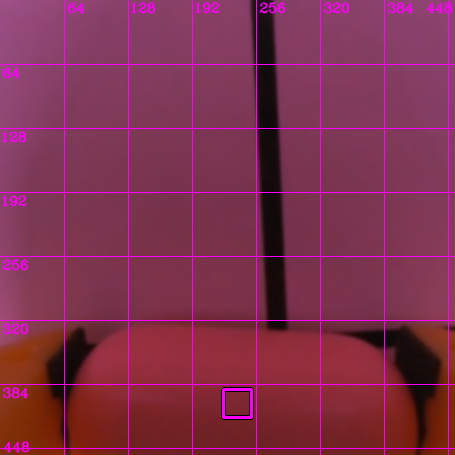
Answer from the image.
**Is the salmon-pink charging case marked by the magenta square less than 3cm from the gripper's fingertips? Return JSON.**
{"result": true}

